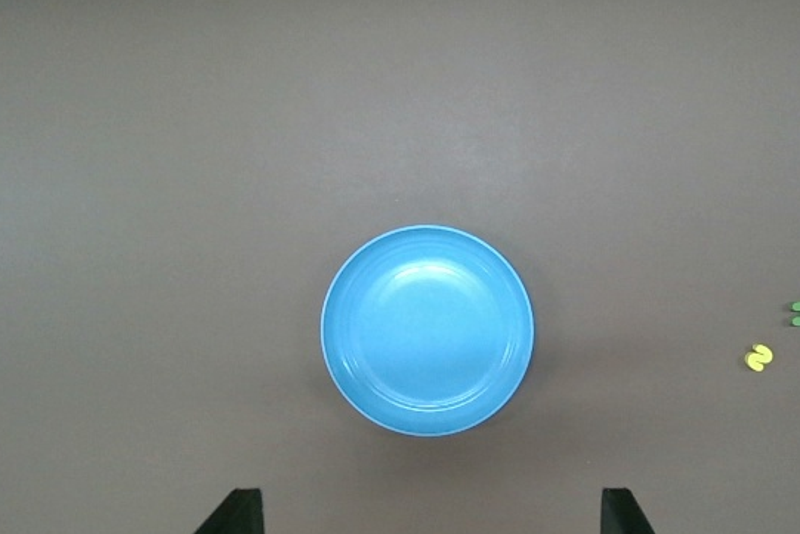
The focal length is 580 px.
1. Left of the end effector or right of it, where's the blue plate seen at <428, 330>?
The answer is left.
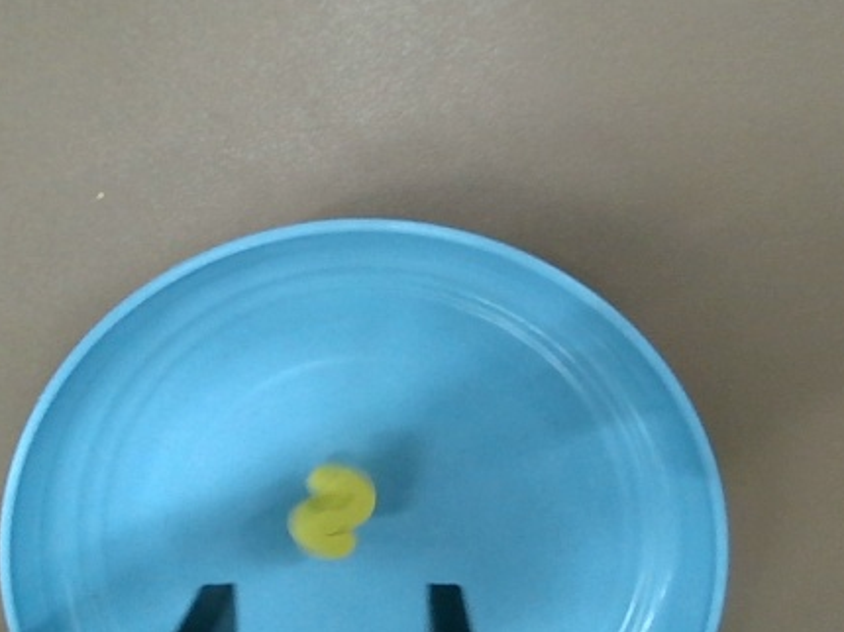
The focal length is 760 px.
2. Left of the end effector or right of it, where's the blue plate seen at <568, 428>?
The answer is right.
